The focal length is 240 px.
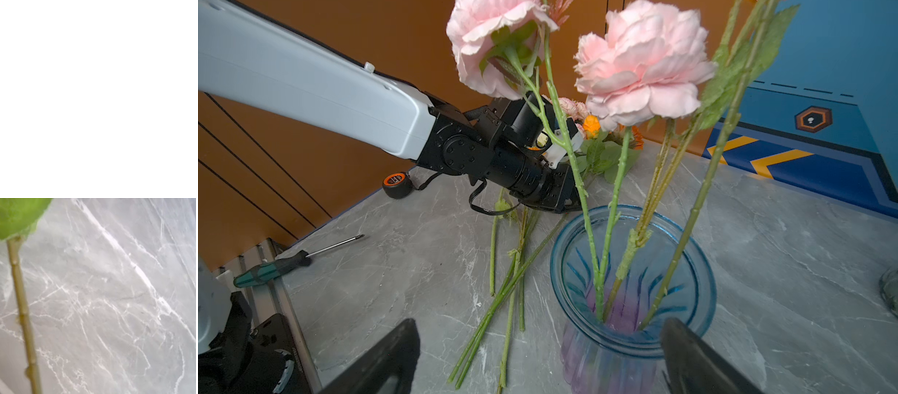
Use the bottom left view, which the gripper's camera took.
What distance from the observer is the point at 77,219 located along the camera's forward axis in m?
0.169

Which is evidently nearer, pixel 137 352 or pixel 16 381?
pixel 16 381

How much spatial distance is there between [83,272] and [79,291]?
13mm

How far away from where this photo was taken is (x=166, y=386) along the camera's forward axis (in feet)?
0.597

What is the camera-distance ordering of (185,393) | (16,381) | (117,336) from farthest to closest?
(185,393) → (117,336) → (16,381)

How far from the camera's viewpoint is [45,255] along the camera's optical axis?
146 mm

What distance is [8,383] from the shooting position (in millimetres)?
112

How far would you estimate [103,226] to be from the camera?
0.599ft

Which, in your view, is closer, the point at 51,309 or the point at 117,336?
the point at 51,309

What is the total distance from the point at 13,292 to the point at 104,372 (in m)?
0.073

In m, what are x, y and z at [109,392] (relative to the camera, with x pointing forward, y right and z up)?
(0.149, 0.007, -0.058)

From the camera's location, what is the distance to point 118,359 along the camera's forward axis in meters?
0.161

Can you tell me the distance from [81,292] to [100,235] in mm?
45

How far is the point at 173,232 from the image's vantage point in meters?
0.233

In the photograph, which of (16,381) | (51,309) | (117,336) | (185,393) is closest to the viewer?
(16,381)

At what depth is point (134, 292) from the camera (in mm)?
186

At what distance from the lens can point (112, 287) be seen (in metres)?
0.173

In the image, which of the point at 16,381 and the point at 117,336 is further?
the point at 117,336

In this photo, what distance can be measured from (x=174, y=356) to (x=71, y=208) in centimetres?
12.8

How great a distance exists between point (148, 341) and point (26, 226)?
12.2cm

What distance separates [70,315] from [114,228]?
7.6cm

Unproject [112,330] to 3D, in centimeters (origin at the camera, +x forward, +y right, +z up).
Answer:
(16.3, 0.8, -2.3)

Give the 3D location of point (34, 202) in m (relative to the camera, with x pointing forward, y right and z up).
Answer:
(0.096, -0.025, 0.033)
